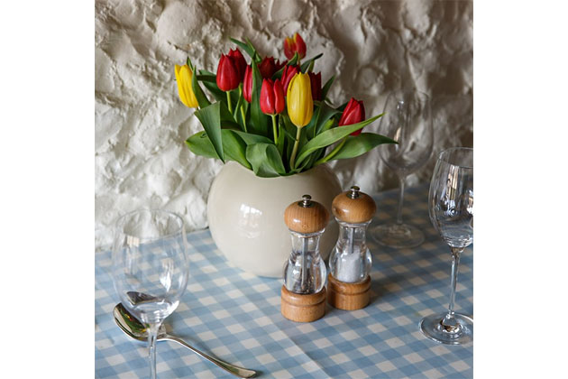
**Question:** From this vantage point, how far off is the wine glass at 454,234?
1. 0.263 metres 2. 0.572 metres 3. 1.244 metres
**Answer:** 3. 1.244 metres

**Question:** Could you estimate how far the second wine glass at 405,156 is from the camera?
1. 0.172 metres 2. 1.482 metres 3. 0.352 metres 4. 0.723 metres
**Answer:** 2. 1.482 metres

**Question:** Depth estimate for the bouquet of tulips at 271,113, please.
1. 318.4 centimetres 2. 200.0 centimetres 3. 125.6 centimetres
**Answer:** 3. 125.6 centimetres

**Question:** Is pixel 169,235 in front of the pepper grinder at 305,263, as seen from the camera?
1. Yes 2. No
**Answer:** 1. Yes

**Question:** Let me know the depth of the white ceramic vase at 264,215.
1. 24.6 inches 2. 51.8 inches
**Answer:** 2. 51.8 inches

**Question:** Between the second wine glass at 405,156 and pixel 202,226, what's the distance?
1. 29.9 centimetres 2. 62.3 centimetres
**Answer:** 1. 29.9 centimetres

